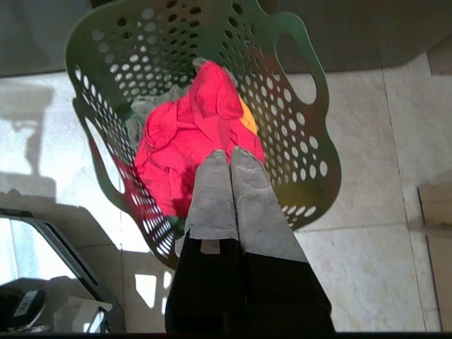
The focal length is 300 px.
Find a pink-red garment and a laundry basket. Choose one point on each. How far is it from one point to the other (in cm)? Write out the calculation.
Pink-red garment: at (193, 126), depth ≈ 48.8 cm
Laundry basket: at (138, 39), depth ≈ 49.7 cm
Gap in the image plane ≈ 17.1 cm
Depth gap = 49.7 − 48.8 = 0.9 cm
Total distance = √(gap in the image plane² + depth gap²) = √(17.1² + 0.9²) = 17.1 cm
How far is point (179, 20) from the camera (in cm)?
49.1
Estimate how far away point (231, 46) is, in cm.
54.2
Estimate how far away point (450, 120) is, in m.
0.812
